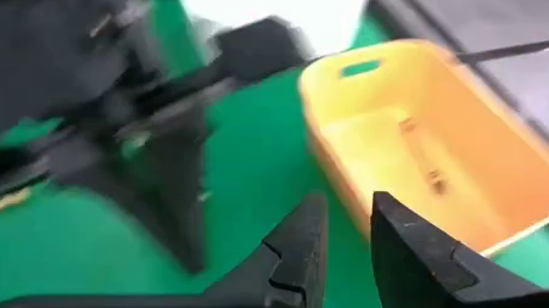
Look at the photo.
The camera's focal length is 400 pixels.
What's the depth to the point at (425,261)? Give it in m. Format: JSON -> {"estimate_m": 0.068}
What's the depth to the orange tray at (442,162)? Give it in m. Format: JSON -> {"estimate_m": 0.368}
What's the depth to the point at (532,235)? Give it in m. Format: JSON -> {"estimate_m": 0.324}
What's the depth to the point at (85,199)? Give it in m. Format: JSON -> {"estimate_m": 0.343}
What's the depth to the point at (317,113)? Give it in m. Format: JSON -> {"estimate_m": 0.369}
